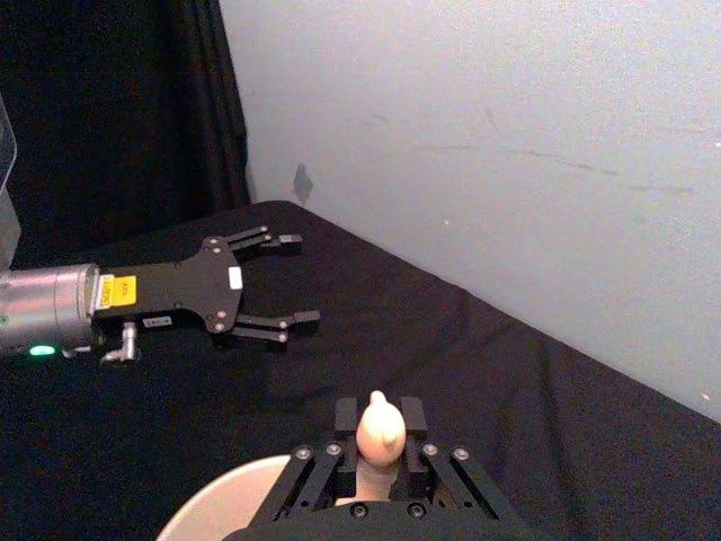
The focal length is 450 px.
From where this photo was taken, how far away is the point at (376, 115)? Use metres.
0.562 metres.
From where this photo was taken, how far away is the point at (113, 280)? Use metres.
0.304 metres.
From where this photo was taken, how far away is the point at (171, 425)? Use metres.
0.372 metres.
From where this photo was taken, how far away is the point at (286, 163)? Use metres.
0.798 metres.
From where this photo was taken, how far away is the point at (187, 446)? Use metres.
0.353 metres.
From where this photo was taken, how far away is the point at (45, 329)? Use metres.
0.275 metres.
